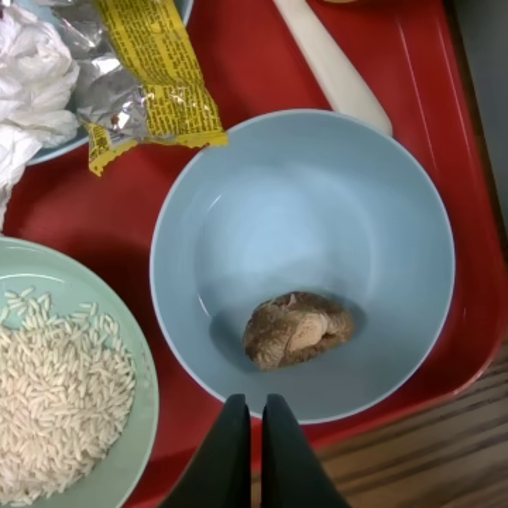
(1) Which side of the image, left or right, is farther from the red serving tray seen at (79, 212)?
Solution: right
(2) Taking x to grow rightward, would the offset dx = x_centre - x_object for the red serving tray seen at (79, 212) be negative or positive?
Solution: positive
